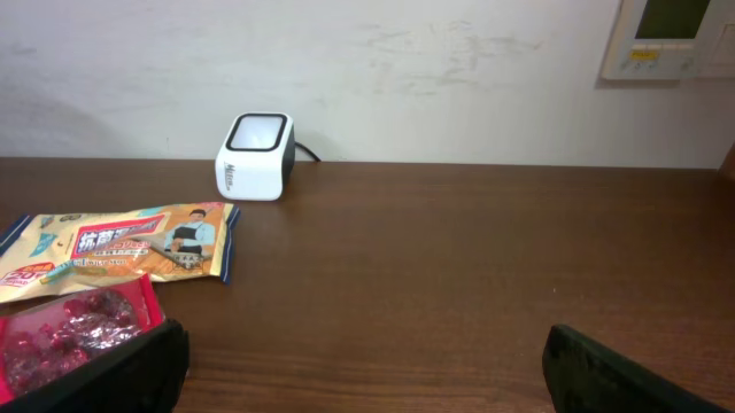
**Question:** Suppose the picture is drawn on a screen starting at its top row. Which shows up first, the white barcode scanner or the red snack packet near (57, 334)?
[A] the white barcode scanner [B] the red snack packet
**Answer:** A

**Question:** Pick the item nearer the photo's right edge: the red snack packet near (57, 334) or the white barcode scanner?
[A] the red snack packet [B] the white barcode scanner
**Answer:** B

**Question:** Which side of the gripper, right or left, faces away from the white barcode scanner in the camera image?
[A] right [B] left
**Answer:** A

